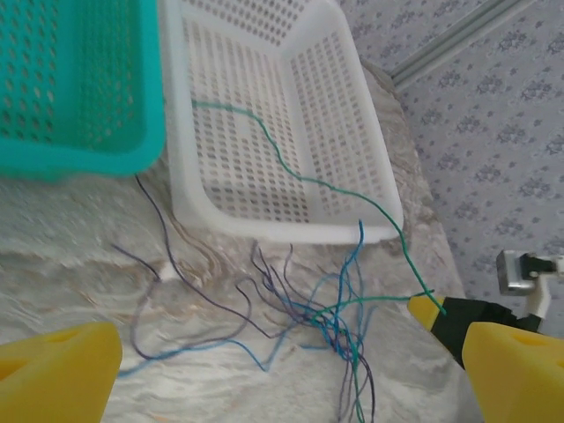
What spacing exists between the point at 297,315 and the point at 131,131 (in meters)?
0.254

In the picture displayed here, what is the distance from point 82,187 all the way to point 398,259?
0.450 metres

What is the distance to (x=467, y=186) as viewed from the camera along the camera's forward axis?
734 mm

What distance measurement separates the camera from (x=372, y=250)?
51.4cm

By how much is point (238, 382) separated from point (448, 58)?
0.789 meters

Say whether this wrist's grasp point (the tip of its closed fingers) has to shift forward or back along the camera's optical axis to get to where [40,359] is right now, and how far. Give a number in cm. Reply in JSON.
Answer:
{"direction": "back", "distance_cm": 2.3}

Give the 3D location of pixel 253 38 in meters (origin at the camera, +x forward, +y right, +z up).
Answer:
(0.473, -0.045, 0.239)

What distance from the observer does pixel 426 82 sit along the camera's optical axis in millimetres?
804

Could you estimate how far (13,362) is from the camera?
71 mm

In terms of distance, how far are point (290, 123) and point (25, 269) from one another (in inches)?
13.51

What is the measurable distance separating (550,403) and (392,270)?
18.95 inches

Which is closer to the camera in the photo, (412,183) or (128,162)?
(128,162)

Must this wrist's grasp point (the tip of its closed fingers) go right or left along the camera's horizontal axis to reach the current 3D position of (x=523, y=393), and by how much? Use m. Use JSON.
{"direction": "right", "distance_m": 0.048}

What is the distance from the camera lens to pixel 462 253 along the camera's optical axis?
2.420ft

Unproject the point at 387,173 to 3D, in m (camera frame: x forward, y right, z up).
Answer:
(0.402, 0.117, 0.045)

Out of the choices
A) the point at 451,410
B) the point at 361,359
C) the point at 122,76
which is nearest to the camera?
the point at 122,76

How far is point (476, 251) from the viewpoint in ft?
2.352

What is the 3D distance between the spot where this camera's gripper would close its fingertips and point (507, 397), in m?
0.051

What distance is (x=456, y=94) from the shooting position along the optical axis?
754mm

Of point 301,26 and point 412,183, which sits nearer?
point 301,26

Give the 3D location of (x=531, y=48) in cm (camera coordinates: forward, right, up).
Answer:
(65.2, 46.8, 31.3)

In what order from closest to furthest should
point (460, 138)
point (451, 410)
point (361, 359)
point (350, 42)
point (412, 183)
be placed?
point (361, 359) < point (350, 42) < point (451, 410) < point (412, 183) < point (460, 138)

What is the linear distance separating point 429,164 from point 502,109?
7.01 inches

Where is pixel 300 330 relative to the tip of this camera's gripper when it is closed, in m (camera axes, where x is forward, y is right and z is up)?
(0.283, 0.015, -0.093)

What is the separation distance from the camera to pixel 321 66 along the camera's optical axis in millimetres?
475

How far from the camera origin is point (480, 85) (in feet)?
2.355

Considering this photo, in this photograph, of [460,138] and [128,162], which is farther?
[460,138]
